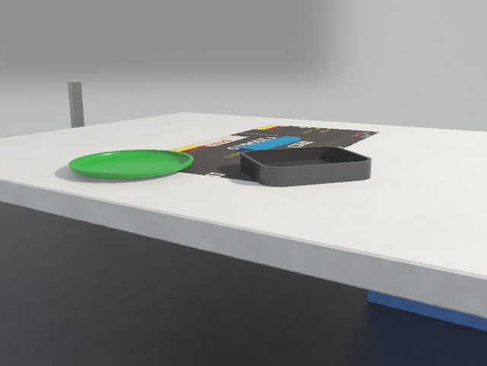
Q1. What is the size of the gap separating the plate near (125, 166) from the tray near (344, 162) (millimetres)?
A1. 60 mm.

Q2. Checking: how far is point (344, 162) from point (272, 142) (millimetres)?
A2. 248 mm.

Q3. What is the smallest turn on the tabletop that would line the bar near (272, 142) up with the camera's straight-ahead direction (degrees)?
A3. 36°.

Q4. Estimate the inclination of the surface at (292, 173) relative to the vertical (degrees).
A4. 0°.

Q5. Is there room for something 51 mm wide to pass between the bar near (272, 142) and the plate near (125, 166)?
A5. Yes.

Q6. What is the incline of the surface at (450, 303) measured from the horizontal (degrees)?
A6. 90°.

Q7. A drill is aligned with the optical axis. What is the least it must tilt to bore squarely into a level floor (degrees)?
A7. 76°.

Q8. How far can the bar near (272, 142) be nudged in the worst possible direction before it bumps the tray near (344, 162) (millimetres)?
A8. 92 mm.

